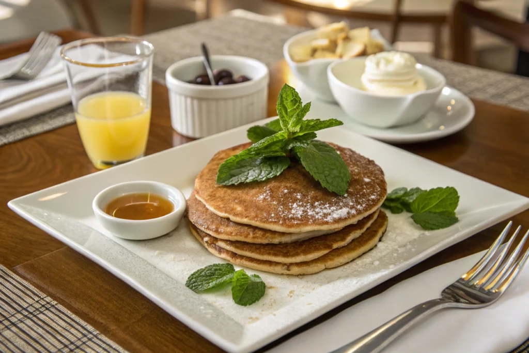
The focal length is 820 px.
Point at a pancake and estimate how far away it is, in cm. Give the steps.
Pixel: (307, 265)
Opposite edges: (212, 252), (375, 245)
Size in the image = sqrt((375 - 212)^2 + (252 - 245)^2) = 163 px
Real size: about 10.7 cm
Depth = focal length * real size / size in the image = 820 * 10.7 / 163 = 53.8 cm
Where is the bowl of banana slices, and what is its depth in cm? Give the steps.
Pixel: (328, 50)
Opposite edges: (290, 68), (379, 32)
Size in the image = sqrt((379 - 290)^2 + (68 - 32)^2) = 96 px
Real size: about 9.1 cm
Depth = focal length * real size / size in the image = 820 * 9.1 / 96 = 77.7 cm
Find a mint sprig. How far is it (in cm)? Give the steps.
Pixel: (287, 147)
Opposite edges: (220, 164), (331, 147)
Size in the image = sqrt((331 - 220)^2 + (164 - 147)^2) = 112 px
Real size: about 7.8 cm
Depth = focal length * real size / size in the image = 820 * 7.8 / 112 = 57.1 cm
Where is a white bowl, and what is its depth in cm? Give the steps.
Pixel: (381, 104)
Opposite edges: (330, 89), (434, 103)
Size in the image = sqrt((434 - 330)^2 + (103 - 89)^2) = 105 px
Real size: about 8.9 cm
Depth = focal length * real size / size in the image = 820 * 8.9 / 105 = 69.5 cm
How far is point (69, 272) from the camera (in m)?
0.530
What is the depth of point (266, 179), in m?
0.562
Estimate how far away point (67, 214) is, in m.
0.576
